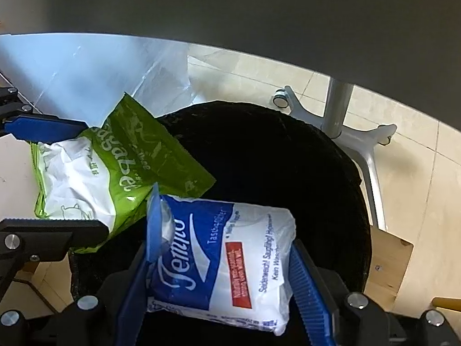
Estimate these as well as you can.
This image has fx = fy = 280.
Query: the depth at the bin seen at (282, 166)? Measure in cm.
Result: 22.7cm
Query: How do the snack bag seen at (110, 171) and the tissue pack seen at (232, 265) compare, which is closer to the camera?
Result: the tissue pack
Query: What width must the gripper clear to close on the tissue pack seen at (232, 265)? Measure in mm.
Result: 53mm
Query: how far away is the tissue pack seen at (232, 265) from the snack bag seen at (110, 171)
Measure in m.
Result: 0.092m
